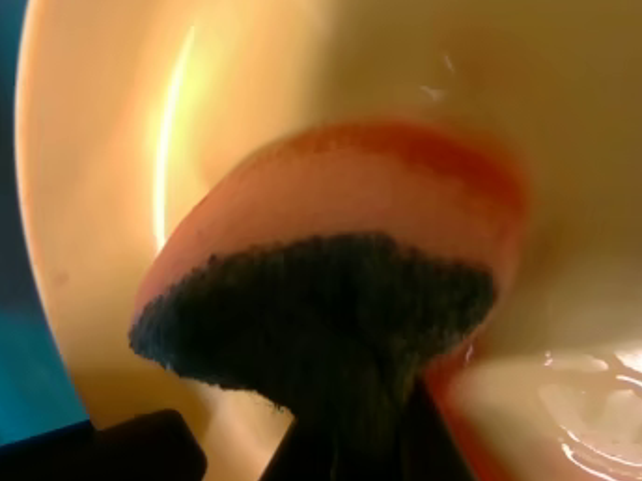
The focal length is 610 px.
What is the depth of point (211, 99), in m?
0.095
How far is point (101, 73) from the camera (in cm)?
9.0
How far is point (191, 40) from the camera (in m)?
0.090
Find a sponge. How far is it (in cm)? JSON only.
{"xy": [329, 274], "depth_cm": 7.8}
